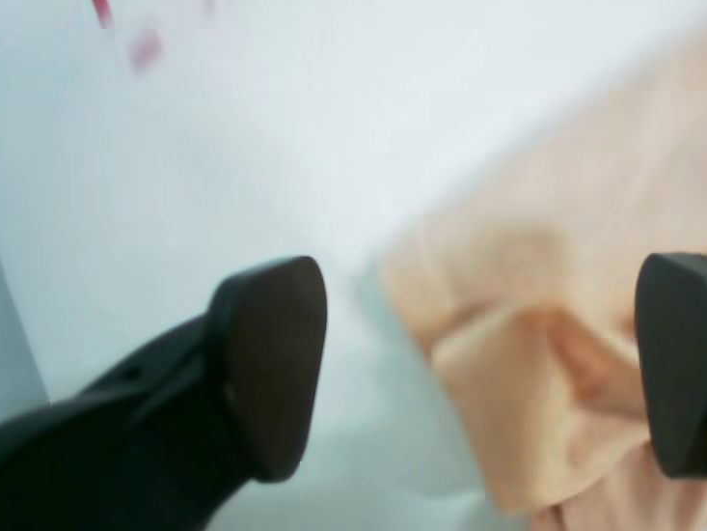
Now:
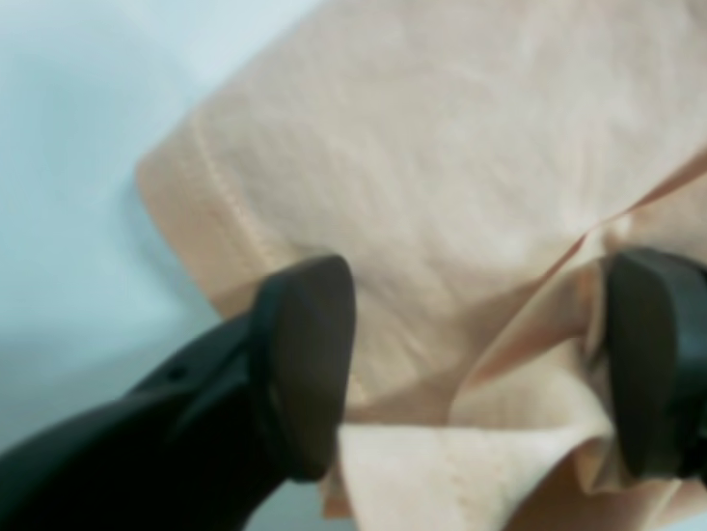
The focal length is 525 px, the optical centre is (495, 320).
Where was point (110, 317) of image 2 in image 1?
[387, 348]
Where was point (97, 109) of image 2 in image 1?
[403, 220]
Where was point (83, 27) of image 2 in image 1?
[403, 173]
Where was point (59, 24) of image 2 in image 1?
[389, 171]
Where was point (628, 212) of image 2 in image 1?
out of view
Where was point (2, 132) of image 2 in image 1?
[342, 231]
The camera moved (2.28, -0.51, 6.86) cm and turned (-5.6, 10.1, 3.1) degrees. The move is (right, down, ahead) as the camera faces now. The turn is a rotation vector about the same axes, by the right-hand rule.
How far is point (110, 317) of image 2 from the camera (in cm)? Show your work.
Same point in image 1: (387, 348)
Lens distortion: small
With the camera's turn undone = (387, 348) rotated by (5.6, -10.1, -3.1) degrees = (286, 305)
Shift in x = 286 - 110 = 176 px
Pixels from centre = 286 - 495 = -209 px
Depth = (focal length * move right - pixels from centre * move ahead) / shift = (525 * 2.28 - (-209) * 6.86) / 176 = (1197 - (-1433.74)) / 176 = 2630.74 / 176 = 14.9 cm
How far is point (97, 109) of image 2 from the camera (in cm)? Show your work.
Same point in image 1: (403, 220)
Lens distortion: small
With the camera's turn undone = (403, 220) rotated by (5.6, -10.1, -3.1) degrees = (293, 167)
Shift in x = 293 - 97 = 196 px
Pixels from centre = 293 - 495 = -202 px
Depth = (focal length * move right - pixels from centre * move ahead) / shift = (525 * 2.28 - (-202) * 6.86) / 196 = (1197 - (-1385.72)) / 196 = 2582.72 / 196 = 13.2 cm
